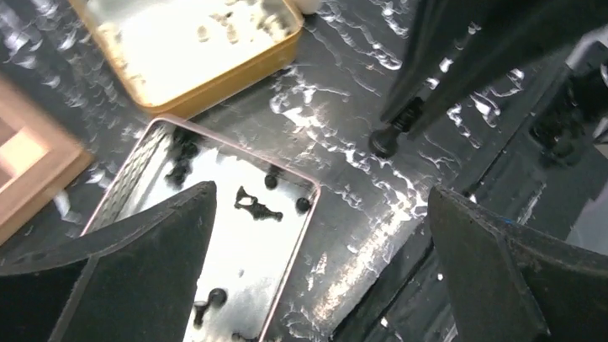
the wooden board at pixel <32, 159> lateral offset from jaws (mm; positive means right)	-266
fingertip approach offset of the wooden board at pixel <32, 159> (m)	0.12
